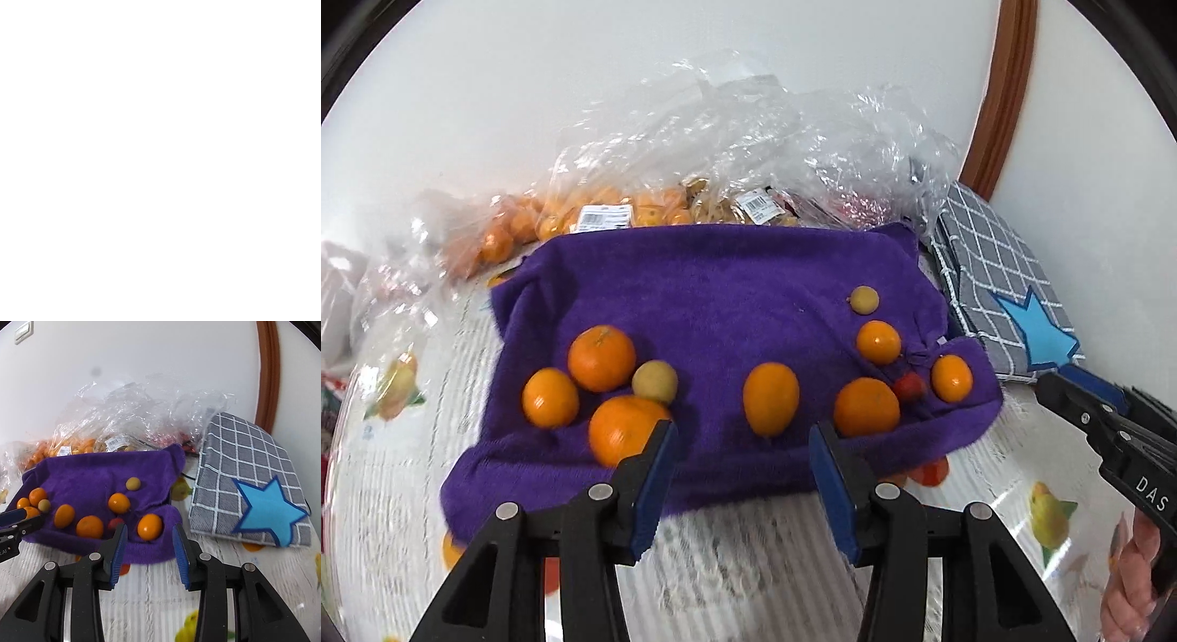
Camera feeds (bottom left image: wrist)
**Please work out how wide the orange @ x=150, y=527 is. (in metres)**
~0.033 metres

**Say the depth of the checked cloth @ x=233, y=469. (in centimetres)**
~26.0 centimetres

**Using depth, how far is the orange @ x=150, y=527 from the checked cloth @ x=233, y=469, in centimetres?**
~19.6 centimetres

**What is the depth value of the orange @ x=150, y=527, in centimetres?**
~18.9 centimetres

